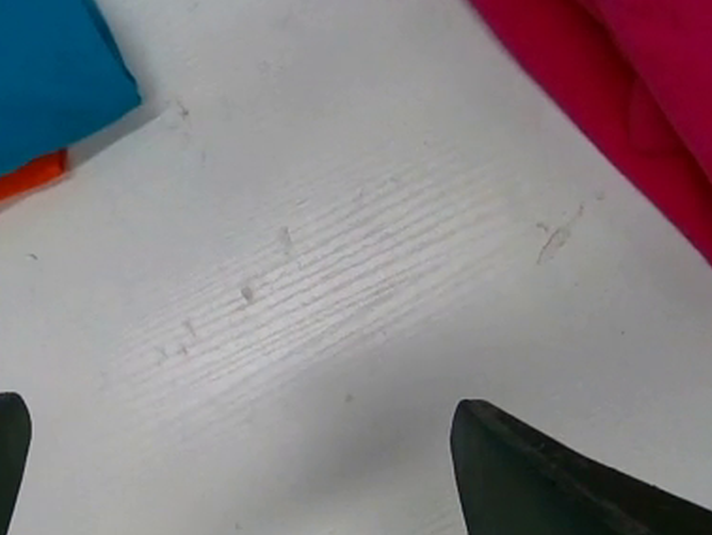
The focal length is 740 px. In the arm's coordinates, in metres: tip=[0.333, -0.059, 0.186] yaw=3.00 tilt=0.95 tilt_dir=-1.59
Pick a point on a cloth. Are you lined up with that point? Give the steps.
Cloth: at (690, 4)
Where the gripper would land if lowered straight down: (319, 389)
Gap right in the image ≈ 0.130 m
Gap up in the image ≈ 0.130 m
Image right, in the arm's axes = (cos(yaw), sin(yaw)) = (cos(3.00), sin(3.00)) = (-0.990, 0.141)
Image up, in the arm's axes = (-sin(yaw), cos(yaw)) = (-0.141, -0.990)
Move = gap right × image right + gap up × image up = 0.130 × (-0.990, 0.141) + 0.130 × (-0.141, -0.990) = (-0.147, -0.110) m
Goal = tip + move = (0.333, -0.059) + (-0.147, -0.110) = (0.186, -0.169) m
Distance to move = √((-0.147)² + (-0.110)²) = 0.184 m
Lined up (within 0.02 m)? 0.184 ≥ 0.02, so no
